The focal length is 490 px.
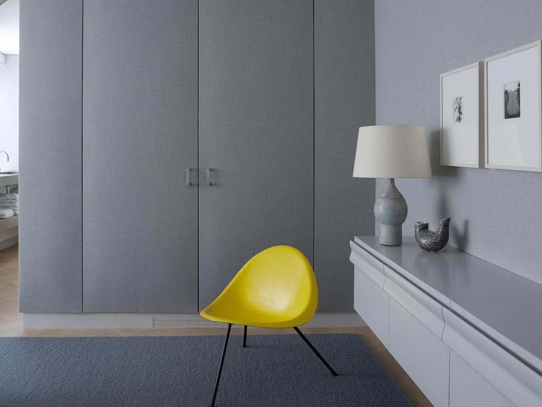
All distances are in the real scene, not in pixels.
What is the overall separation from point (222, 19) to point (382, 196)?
179 centimetres

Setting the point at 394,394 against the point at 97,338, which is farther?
the point at 97,338

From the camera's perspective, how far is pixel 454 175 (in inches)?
98.8

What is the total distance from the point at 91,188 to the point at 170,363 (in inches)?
54.2

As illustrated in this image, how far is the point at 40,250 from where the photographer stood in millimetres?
3477

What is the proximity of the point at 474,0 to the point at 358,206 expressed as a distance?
5.69ft

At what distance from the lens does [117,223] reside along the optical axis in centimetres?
351

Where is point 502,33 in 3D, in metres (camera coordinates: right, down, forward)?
(0.94, -0.70, 2.05)

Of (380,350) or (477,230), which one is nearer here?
(477,230)

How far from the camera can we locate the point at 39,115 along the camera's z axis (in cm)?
341

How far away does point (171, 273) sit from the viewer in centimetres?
357

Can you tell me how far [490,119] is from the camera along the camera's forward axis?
213 centimetres

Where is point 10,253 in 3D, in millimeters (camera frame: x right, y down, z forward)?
(-3398, 655, 6162)

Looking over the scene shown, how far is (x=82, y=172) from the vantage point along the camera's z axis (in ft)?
11.4

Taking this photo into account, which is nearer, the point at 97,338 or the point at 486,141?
the point at 486,141

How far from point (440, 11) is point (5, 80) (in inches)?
244

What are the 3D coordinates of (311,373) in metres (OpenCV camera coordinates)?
(0.22, 0.98, 2.90)

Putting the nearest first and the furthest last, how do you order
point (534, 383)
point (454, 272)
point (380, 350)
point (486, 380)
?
point (534, 383)
point (486, 380)
point (454, 272)
point (380, 350)

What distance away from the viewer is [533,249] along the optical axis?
192 centimetres

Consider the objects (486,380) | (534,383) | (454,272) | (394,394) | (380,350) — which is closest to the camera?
(534,383)

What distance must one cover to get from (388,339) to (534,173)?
3.20 ft

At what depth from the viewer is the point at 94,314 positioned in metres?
3.58

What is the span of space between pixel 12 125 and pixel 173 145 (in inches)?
172
